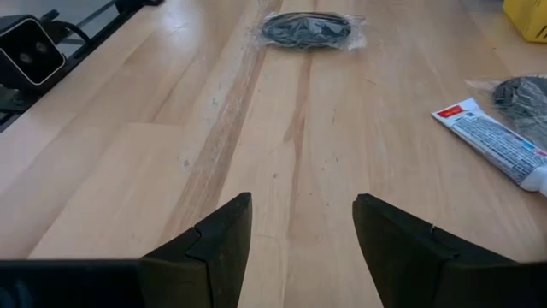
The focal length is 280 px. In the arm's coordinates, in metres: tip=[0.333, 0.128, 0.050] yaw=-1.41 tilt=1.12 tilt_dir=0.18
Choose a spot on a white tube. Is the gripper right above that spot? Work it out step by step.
White tube: at (519, 158)
Going straight down, the gripper lands at: (297, 257)
Error right in the picture ≈ 0.139 m
Error up in the picture ≈ 0.056 m
Picture right, in the arm's axes = (cos(yaw), sin(yaw)) = (cos(-1.41), sin(-1.41)) = (0.160, -0.987)
Picture up, in the arm's axes = (-sin(yaw), cos(yaw)) = (0.987, 0.160)
Move = error right × picture right + error up × picture up = 0.139 × (0.160, -0.987) + 0.056 × (0.987, 0.160) = (0.078, -0.128) m
New position = tip + move = (0.333, 0.128) + (0.078, -0.128) = (0.411, 0.000) m
Distance to move = √(0.078² + (-0.128)²) = 0.150 m
Lined up (within 0.02 m)? 0.150 ≥ 0.02, so no
